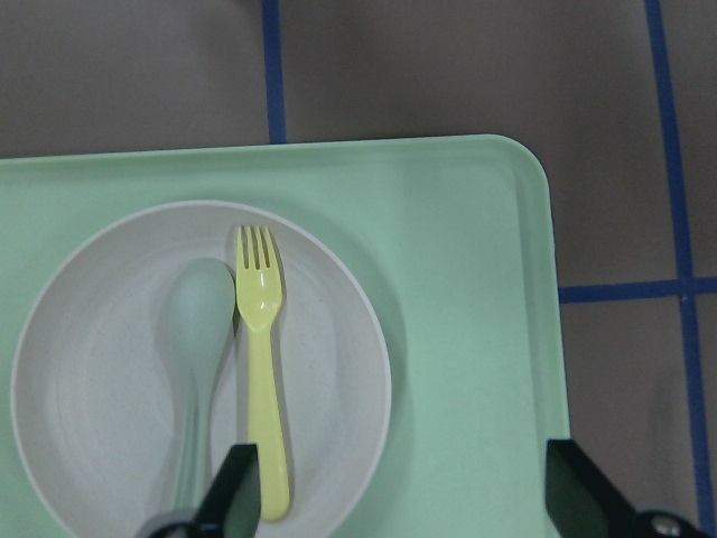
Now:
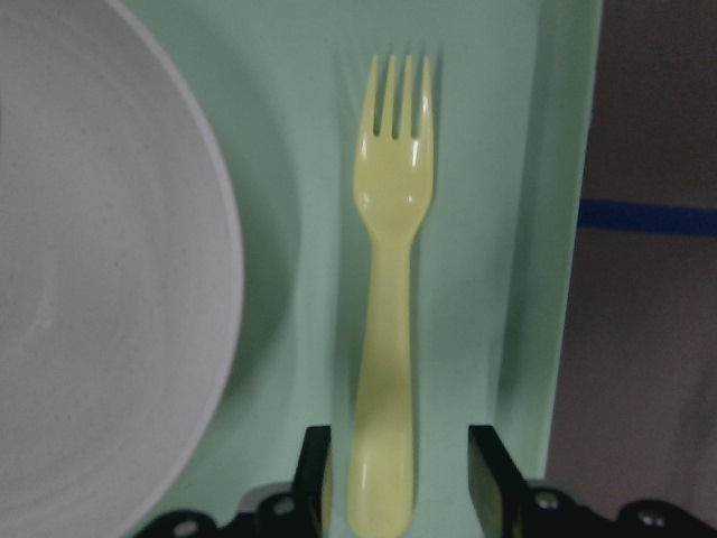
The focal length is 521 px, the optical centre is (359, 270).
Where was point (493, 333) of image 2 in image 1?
[525, 372]
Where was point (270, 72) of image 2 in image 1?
[378, 247]
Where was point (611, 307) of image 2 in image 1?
[592, 347]
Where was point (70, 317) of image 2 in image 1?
[287, 397]
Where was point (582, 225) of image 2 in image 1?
[565, 302]
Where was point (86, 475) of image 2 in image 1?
[304, 490]
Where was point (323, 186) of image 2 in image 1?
[415, 303]
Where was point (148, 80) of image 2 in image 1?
[325, 266]
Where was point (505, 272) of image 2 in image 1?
[526, 336]
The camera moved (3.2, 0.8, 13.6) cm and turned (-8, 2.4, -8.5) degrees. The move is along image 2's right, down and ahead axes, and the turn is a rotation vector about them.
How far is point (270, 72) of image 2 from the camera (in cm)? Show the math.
In image 1: (378, 247)
Lens distortion: small
With the camera's turn undone = (378, 247) rotated by (8, -2.4, 8.5) degrees = (365, 175)
Shift in y = 175 - 72 = 103 px
Pixels from centre = 175 - 270 = -95 px
Depth = (focal length * move down - pixels from centre * move ahead) / shift = (521 * 0.8 - (-95) * 13.6) / 103 = (416.8 - (-1292)) / 103 = 1708.8 / 103 = 16.6 cm
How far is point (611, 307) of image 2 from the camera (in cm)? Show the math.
In image 1: (592, 347)
Lens distortion: small
With the camera's turn undone = (592, 347) rotated by (8, -2.4, 8.5) degrees = (555, 304)
Shift in x = 555 - 611 = -56 px
Pixels from centre = 555 - 359 = 196 px
Depth = (focal length * move right - pixels from centre * move ahead) / shift = (521 * 3.2 - 196 * 13.6) / (-56) = (1667.2 - 2665.6) / (-56) = -998.4 / (-56) = 17.8 cm
